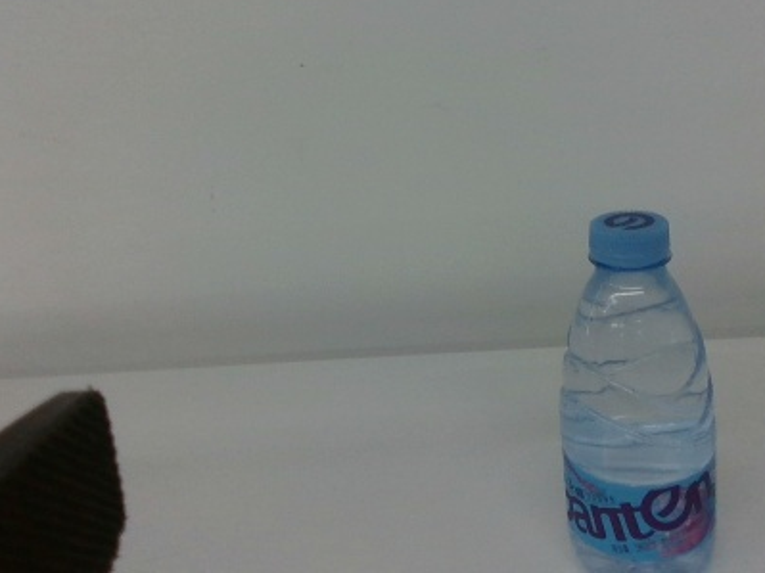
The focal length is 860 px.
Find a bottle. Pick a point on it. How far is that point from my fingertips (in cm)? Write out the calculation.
Where the fingertips would meet: at (466, 465), depth: about 11.9 cm
Bottle: at (637, 382), depth: about 34.1 cm
Forward = object depth - fingertip depth = 34.1 - 11.9 = 22.2 cm
Right of the fingertips: about 8.1 cm
Down from the fingertips: about 2.7 cm
Straight-line distance = sqrt(forward^2 + right^2 + down^2) = sqrt(22.2^2 + 8.1^2 + 2.7^2) = 23.8 cm
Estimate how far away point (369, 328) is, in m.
0.663
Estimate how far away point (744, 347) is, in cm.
57.8
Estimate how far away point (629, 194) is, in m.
0.618
